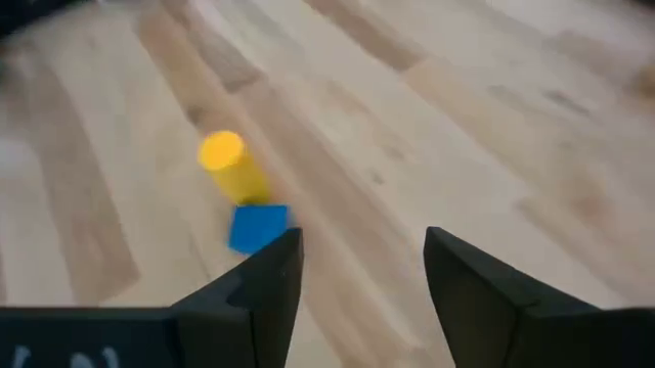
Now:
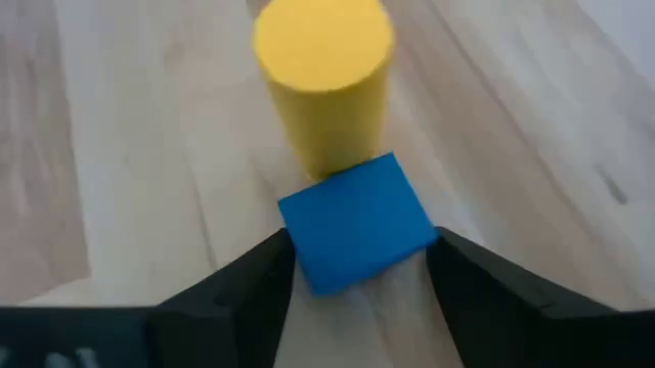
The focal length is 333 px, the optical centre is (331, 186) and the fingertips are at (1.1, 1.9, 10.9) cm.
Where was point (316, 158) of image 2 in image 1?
[239, 194]
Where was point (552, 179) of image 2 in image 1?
[349, 180]
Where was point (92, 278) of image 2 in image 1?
[142, 279]
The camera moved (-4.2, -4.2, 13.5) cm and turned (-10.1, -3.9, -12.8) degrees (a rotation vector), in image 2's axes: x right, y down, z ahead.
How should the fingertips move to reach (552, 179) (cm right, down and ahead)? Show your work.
Match in image 1: (349, 180)
Lens distortion: small
Corrected for the turn = (349, 180) rotated by (10.1, 3.9, 12.8) degrees = (380, 128)
Parallax in x = 380 − 552 = -172 px
Pixels from centre = 380 − 331 = 49 px
Depth = (focal length × move right − pixels from centre × move ahead) / parallax = (333 × (-4.2) − 49 × 13.5) / (-172) = (-1398.6 − 661.5) / (-172) = -2060.1 / (-172) = 12.0 cm
Right of the camera = (x − centre x) × depth / focal length = (552 − 331) × 12.0 / 333 = 8.0 cm
Down from the camera = (y − centre y) × depth / focal length = (179 − 186) × 12.0 / 333 = -0.3 cm
From the fingertips = (right, down, depth) − fingertips = (8.0, -0.3, 12.0) − (1.1, 1.9, 10.9) = (6.9, -2.2, 1.1) cm
Would closing now pinch that exact spot? no
